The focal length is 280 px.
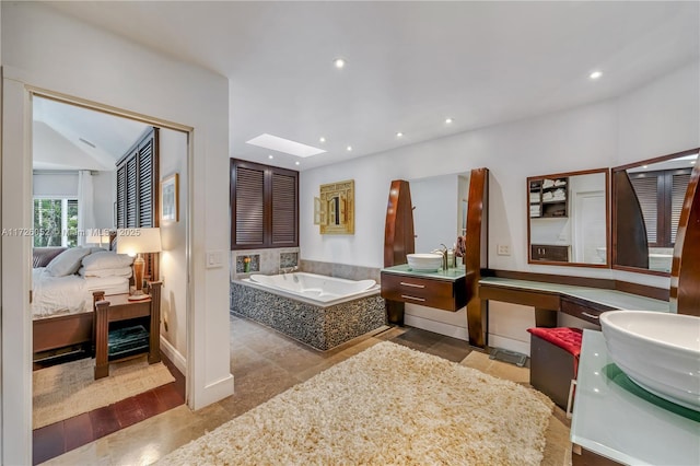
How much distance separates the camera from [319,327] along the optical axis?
2.92 meters

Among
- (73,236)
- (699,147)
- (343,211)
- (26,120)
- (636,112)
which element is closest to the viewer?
(26,120)

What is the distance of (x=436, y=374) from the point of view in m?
2.41

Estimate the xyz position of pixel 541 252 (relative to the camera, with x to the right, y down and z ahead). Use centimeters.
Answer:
(189, 19, 274)

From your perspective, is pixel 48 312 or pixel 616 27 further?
pixel 48 312

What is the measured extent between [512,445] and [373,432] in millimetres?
804

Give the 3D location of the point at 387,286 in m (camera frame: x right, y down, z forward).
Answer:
(0.43, 0.60, 3.14)

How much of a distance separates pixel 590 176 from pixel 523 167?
54 cm

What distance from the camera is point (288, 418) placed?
6.02 ft

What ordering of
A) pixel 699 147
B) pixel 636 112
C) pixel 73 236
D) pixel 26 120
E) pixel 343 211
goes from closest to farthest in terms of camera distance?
pixel 26 120 → pixel 699 147 → pixel 636 112 → pixel 73 236 → pixel 343 211

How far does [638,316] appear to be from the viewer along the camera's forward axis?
102 cm

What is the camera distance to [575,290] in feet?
7.79

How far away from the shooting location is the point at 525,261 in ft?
9.34

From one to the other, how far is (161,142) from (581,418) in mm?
3647

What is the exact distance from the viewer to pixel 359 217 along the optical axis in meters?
4.30

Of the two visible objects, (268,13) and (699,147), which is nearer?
(268,13)

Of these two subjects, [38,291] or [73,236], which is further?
[73,236]

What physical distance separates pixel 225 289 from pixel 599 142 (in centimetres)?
341

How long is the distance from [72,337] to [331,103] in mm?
3224

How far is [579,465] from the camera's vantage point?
63cm

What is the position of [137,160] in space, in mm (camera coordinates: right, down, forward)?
(-2673, -914, 3496)

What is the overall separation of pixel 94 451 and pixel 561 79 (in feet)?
12.8

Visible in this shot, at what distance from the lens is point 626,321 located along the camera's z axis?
39.8 inches
